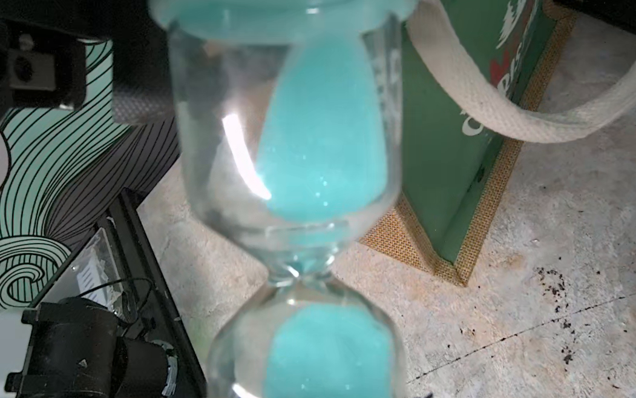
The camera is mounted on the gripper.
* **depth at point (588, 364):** 26.9 centimeters
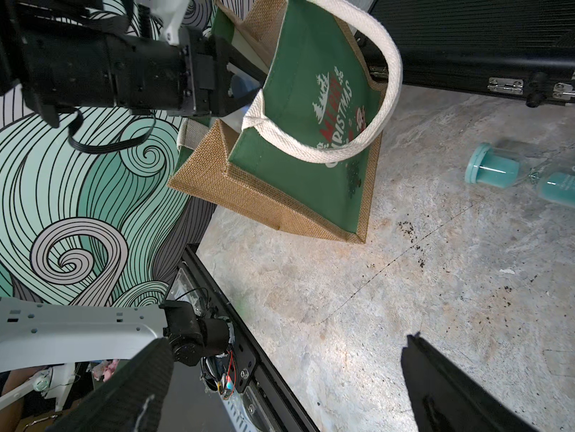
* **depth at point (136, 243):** 62.5 centimeters
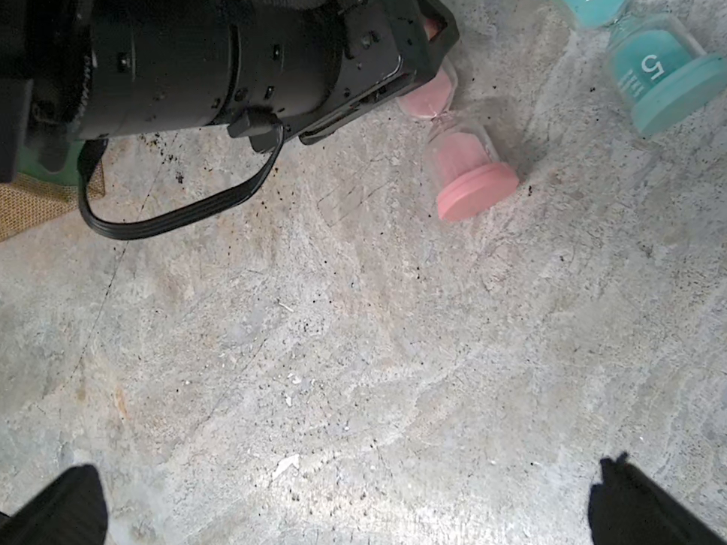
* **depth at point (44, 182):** 36.6 centimeters
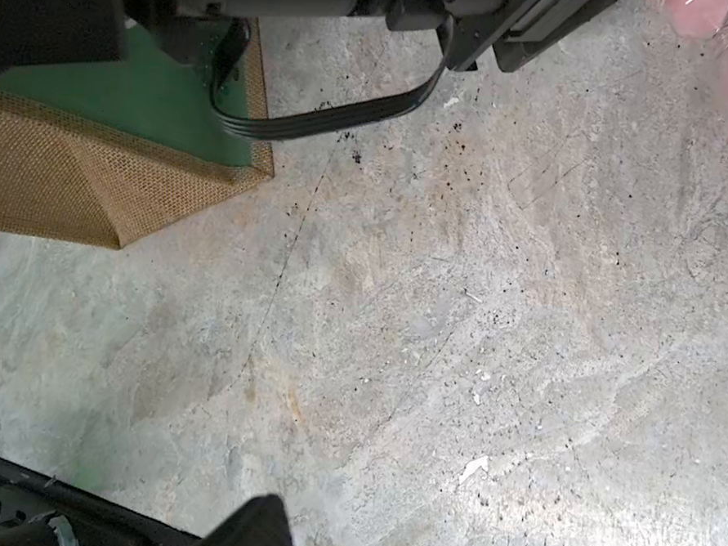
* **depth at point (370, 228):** 38.1 centimeters
